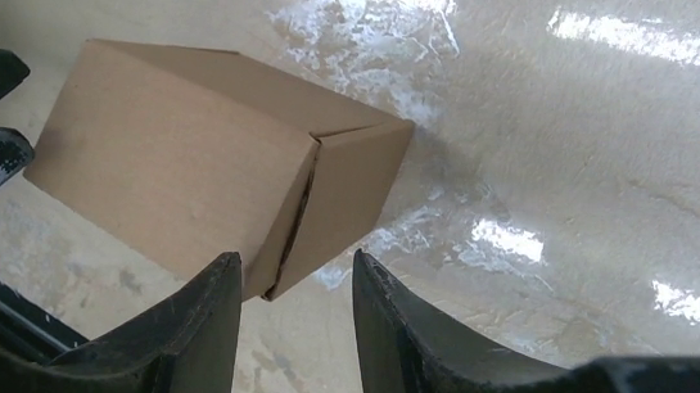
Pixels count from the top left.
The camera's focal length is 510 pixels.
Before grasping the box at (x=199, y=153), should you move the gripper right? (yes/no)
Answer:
no
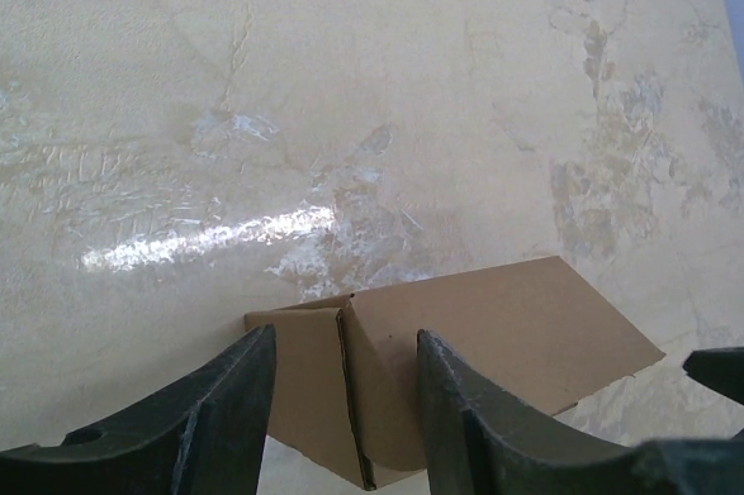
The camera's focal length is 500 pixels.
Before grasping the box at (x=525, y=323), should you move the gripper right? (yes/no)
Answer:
yes
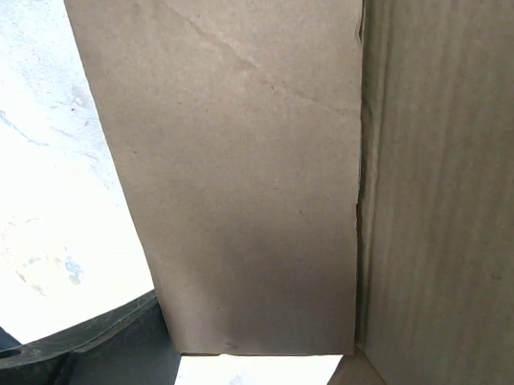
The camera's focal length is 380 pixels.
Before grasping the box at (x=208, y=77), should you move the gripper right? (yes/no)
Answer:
no
